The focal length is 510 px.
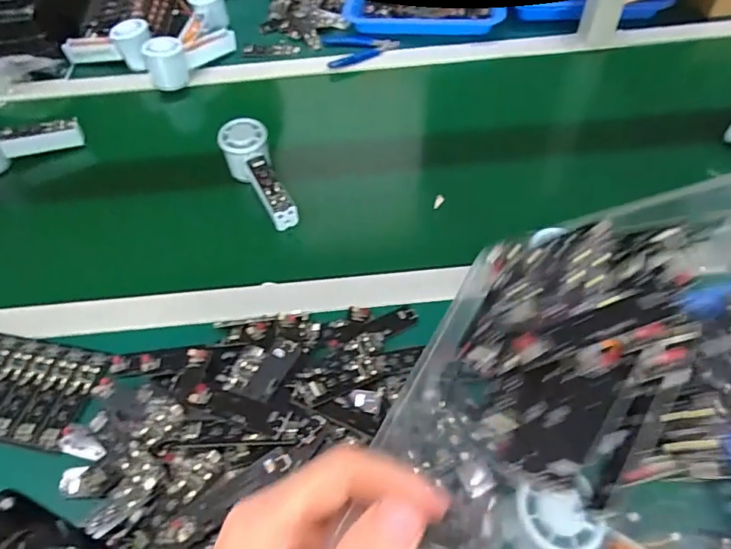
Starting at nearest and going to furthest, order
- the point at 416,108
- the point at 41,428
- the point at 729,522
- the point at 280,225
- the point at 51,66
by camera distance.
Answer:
the point at 729,522 < the point at 41,428 < the point at 280,225 < the point at 51,66 < the point at 416,108

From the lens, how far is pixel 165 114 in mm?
813

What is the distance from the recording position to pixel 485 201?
104.7cm

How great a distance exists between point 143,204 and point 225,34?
0.31m

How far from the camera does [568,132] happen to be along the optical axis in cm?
91.8

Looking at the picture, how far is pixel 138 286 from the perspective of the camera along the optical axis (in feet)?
2.97

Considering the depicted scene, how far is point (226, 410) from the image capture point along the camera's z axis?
0.41 meters

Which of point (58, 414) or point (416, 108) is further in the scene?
point (416, 108)

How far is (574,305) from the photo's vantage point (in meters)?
0.31

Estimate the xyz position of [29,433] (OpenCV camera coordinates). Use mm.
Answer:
(-299, 141, 453)

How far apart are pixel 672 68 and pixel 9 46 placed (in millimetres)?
1245

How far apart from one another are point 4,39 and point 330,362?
787 millimetres

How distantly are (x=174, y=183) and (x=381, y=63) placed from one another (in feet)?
1.28

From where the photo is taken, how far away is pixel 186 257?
36.19 inches

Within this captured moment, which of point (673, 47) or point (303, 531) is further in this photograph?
point (673, 47)

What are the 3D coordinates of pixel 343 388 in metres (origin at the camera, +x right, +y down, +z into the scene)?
(-0.018, 0.096, 0.428)

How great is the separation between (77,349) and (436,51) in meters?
0.68

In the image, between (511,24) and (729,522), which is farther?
(511,24)

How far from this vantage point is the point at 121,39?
2.631 feet

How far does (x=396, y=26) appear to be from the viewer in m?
0.87

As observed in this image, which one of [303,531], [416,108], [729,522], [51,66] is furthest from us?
[416,108]

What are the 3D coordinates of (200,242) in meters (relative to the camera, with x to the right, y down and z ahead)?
(-0.294, -0.058, 0.912)

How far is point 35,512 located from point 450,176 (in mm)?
893
